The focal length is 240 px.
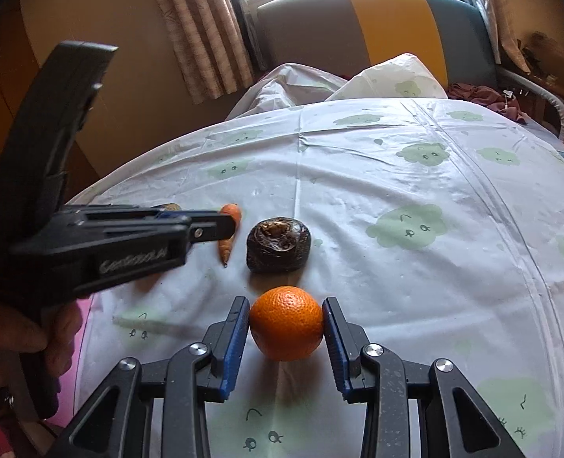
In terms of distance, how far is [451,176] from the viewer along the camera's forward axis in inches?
7.52

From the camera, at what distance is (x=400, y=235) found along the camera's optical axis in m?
0.164

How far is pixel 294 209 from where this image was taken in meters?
0.215

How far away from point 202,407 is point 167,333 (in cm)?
11.9

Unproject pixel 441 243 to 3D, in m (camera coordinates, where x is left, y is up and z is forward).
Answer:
(-0.115, -0.009, 0.148)

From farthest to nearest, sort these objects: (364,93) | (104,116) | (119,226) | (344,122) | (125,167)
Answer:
(104,116) > (364,93) > (125,167) > (344,122) > (119,226)

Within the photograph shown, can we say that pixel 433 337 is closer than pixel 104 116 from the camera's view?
Yes

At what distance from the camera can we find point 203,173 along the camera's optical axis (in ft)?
1.029

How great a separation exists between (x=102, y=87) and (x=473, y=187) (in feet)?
5.682

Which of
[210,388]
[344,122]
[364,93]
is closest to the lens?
[210,388]

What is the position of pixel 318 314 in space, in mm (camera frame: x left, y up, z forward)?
(-17, -40, 108)

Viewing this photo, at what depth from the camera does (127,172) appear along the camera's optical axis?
0.413 m

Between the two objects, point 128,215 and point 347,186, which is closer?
point 128,215

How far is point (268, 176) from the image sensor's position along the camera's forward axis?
0.264m

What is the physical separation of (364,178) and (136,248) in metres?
0.200

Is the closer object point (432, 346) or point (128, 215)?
point (432, 346)

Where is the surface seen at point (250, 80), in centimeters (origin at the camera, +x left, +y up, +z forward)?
(13.8, 64.3, 89.9)

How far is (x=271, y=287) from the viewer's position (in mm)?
162

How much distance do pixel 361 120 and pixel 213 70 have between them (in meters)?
0.855

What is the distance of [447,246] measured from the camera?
0.145m

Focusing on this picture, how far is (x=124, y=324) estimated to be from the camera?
0.550ft

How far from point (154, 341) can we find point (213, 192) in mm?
177

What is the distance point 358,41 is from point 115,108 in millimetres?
1389
